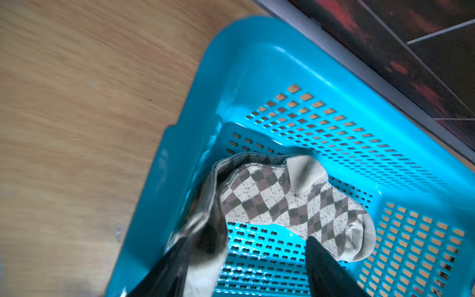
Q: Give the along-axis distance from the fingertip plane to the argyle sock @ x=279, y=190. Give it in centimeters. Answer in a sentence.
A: The fingertips would draw even with the argyle sock @ x=279, y=190 after a forward move of 8.7 centimeters.
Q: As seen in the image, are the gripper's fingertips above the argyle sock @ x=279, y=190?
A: No.
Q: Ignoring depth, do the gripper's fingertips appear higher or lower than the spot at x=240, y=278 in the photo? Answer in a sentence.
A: The gripper's fingertips are higher in the photo.
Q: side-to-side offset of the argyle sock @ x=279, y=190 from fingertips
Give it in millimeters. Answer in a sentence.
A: The lateral move that lines the hand up with the argyle sock @ x=279, y=190 is 44 millimeters right.
